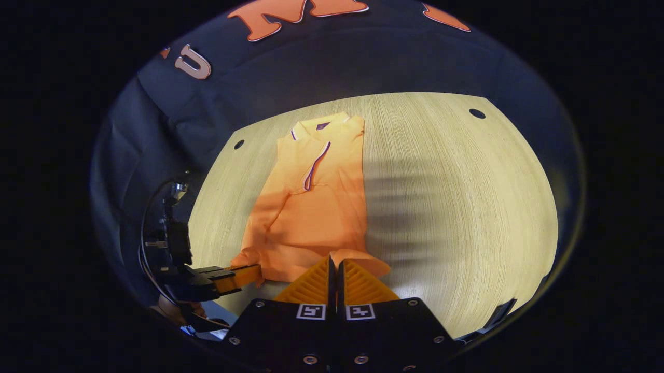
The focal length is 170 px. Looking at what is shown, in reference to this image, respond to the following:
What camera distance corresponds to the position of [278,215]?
0.953 feet

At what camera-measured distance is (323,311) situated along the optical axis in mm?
62

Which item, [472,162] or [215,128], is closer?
[472,162]

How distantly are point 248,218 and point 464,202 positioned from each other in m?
0.392

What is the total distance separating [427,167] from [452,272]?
202 mm

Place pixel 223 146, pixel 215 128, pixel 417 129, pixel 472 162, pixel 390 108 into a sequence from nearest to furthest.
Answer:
1. pixel 472 162
2. pixel 417 129
3. pixel 390 108
4. pixel 215 128
5. pixel 223 146

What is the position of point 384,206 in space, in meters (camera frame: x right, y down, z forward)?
(0.080, 0.028, 0.250)

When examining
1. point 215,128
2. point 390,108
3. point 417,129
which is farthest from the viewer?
point 215,128

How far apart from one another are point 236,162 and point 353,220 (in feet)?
1.460

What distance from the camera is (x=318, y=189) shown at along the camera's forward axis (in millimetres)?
301

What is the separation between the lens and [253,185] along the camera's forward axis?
0.377 m

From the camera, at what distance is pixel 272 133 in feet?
1.651

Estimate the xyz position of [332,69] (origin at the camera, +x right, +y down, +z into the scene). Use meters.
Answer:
(-0.002, -0.414, 0.378)

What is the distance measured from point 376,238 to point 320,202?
115 millimetres

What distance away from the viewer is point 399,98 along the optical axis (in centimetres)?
40.8

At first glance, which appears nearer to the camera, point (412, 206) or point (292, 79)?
point (412, 206)

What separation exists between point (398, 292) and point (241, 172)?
19.31 inches

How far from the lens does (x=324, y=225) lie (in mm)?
256

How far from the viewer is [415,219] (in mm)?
220

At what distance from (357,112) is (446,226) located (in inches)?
15.51

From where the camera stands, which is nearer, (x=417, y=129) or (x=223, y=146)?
(x=417, y=129)

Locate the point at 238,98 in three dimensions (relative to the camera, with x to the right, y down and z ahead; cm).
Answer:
(-36.9, -41.3, 48.3)

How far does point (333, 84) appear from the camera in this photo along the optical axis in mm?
436
